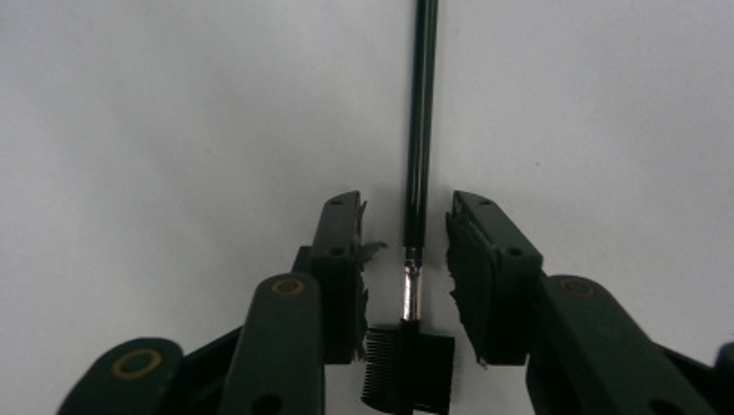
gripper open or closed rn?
open
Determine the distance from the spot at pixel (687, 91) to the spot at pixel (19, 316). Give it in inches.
Approximately 8 inches
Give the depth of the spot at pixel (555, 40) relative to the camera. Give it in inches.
Approximately 4 inches
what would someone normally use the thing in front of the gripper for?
It's for grooming and combing eyebrows or lashes.
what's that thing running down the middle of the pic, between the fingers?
a black eyebrow comb/brush
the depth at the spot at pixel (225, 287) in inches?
Approximately 5 inches
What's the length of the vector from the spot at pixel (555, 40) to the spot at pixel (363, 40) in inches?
Approximately 2 inches
